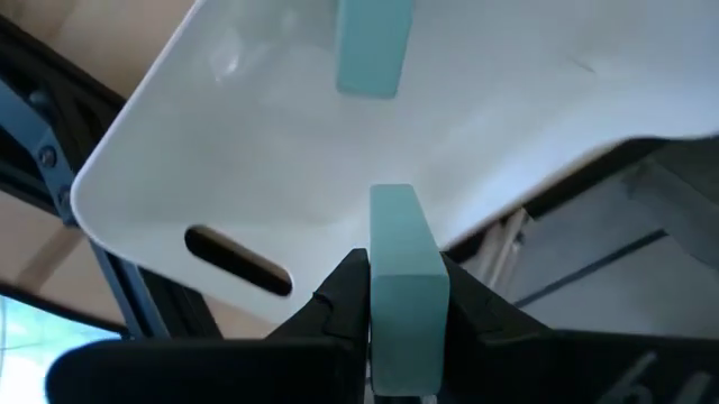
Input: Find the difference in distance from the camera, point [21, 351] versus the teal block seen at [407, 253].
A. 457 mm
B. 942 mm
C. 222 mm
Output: C
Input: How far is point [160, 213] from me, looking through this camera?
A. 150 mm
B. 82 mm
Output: A
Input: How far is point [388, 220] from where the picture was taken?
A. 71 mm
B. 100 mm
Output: B
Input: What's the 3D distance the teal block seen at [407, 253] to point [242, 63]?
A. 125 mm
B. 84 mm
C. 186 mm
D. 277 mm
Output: A
